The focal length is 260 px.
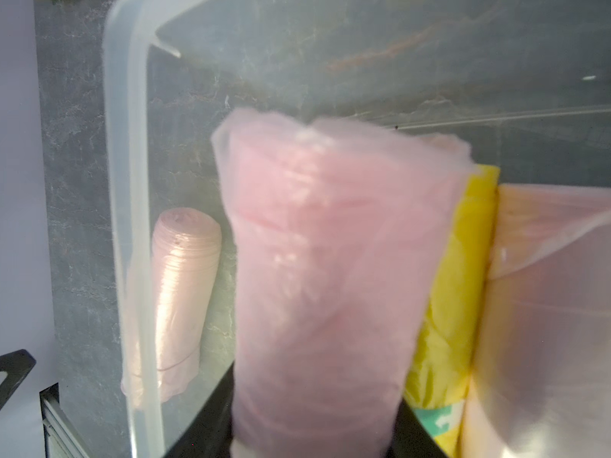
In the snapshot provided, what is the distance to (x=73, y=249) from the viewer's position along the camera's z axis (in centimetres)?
31.9

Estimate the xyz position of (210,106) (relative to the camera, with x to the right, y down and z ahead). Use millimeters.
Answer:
(-66, -79, 176)

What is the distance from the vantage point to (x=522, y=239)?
0.248 ft

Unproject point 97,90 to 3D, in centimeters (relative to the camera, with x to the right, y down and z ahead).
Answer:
(-20.4, -12.6, 24.5)

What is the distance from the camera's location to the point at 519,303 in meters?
0.077

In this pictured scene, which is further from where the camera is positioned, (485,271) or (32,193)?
(32,193)

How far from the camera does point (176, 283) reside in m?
0.166

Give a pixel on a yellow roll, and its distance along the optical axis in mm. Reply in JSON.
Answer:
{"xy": [457, 278], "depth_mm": 83}

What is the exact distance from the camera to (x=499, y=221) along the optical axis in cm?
8.3

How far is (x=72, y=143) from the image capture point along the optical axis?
285 millimetres

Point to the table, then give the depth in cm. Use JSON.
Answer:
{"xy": [83, 191], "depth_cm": 28.7}

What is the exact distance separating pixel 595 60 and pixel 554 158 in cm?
3.2

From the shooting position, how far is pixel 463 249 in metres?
0.082

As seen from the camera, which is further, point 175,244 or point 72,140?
point 72,140

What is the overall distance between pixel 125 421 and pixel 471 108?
0.447 m

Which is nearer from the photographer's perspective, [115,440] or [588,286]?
[588,286]

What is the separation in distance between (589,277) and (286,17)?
0.165 meters

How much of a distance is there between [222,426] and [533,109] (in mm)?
147

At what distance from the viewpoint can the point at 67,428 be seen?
0.420 metres
